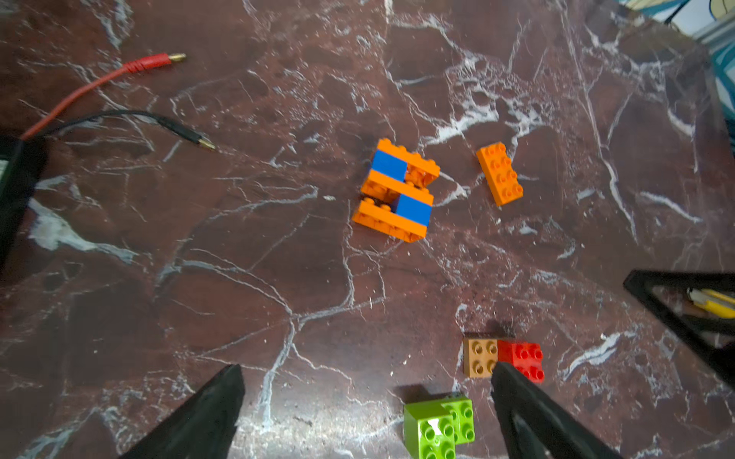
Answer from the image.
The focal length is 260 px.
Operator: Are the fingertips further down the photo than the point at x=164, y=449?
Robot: No.
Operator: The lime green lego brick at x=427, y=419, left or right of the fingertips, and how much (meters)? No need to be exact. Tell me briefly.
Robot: Just about 0.05 metres right.
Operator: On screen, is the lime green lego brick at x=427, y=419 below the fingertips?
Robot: Yes.
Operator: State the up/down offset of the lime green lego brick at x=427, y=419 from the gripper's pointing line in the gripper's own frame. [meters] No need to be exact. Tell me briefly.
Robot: Just 0.13 metres down.
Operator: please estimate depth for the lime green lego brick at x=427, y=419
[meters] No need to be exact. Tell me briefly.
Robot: Looks like 0.21 metres.
